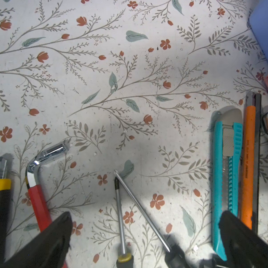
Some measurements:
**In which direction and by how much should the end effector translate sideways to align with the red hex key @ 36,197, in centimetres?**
left 11.6

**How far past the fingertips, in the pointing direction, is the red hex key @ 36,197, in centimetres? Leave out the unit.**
5.6

